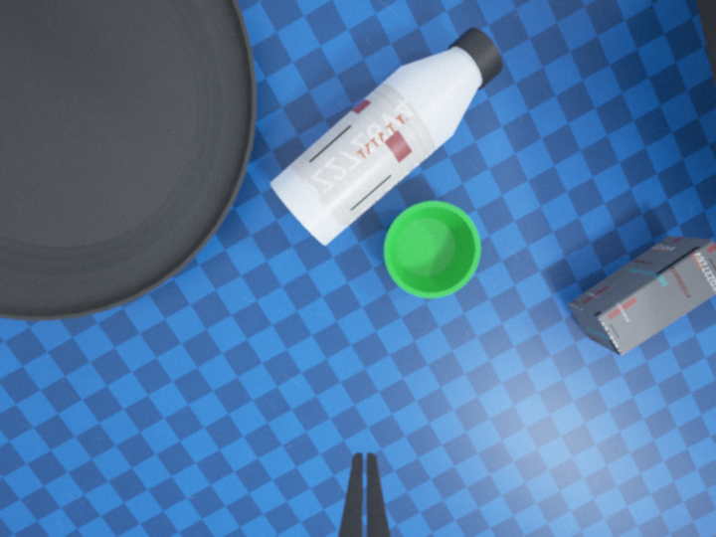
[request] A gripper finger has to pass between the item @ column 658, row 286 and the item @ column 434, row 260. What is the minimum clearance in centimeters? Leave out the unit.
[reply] 8
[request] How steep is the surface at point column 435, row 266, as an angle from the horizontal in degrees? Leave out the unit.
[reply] 0
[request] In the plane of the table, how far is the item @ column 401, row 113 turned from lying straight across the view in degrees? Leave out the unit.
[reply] 41
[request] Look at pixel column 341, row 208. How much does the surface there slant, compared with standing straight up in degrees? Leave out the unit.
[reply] 55
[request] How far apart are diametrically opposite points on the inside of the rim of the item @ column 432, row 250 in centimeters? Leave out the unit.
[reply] 5
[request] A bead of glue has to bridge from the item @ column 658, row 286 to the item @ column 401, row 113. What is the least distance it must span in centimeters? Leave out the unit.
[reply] 14
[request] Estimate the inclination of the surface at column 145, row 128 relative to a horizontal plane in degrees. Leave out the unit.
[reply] 0
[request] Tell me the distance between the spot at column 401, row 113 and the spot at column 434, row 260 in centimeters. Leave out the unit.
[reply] 10
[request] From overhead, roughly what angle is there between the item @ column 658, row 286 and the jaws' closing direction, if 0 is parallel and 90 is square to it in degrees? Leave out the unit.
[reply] 35
